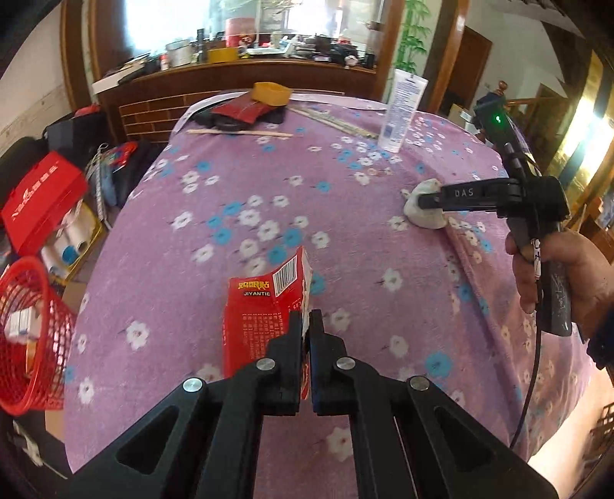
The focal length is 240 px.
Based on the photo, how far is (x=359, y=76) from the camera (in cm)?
64.1

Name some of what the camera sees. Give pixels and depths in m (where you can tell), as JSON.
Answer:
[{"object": "red mesh basket", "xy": [27, 338]}, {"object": "red snack wrapper", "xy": [261, 311], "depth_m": 0.137}, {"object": "yellow bowl", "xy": [270, 93], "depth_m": 0.358}, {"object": "wad", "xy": [426, 216], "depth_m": 0.264}, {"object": "white tube", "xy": [403, 111], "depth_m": 0.331}, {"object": "purple flowered tablecloth", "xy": [345, 238], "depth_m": 0.253}]

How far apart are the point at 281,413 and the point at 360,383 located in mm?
28

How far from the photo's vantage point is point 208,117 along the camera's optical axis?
35.7cm

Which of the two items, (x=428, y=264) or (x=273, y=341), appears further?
(x=428, y=264)

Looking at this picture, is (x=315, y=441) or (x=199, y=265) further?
(x=199, y=265)

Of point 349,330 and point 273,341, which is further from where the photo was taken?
point 349,330

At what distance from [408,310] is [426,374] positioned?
0.213ft

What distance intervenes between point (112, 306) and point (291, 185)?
0.836 ft

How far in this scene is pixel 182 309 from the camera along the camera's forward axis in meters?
0.185

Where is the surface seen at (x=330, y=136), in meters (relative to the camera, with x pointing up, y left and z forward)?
(0.222, -0.046, 0.399)

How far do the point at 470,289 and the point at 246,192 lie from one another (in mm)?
299

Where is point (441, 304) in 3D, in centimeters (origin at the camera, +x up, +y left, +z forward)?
(-5.1, -14.1, 21.3)

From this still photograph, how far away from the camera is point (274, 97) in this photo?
366mm

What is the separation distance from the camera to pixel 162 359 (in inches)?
6.11

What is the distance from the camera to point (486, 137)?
2.050m

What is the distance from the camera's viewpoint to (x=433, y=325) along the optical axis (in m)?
0.199

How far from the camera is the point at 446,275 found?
0.237 metres
